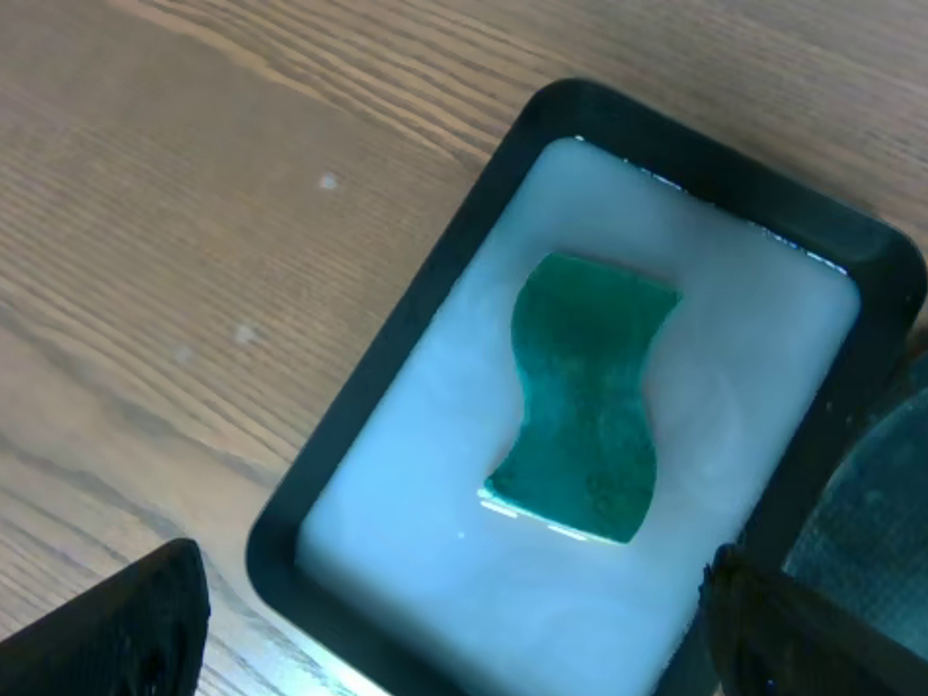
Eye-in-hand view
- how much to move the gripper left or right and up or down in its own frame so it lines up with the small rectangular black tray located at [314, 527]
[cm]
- 6.5 cm to the left and 13.1 cm down.
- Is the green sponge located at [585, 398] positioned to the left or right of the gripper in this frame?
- Right.
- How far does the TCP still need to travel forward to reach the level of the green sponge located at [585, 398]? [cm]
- Around 16.2 cm.
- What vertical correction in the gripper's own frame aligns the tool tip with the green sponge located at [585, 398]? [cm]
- 6.4 cm down.
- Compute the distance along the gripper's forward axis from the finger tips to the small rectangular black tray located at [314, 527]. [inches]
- Around 6.2 in.
